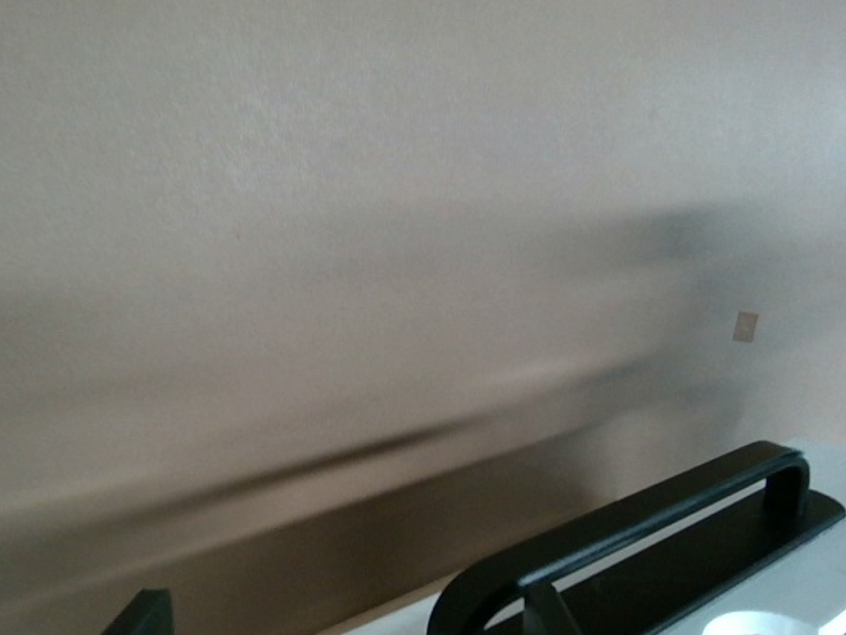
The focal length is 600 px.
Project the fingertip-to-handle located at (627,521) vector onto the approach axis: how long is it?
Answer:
2.0 centimetres
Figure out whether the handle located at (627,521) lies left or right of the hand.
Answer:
right
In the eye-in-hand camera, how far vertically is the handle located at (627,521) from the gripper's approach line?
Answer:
1.5 centimetres up
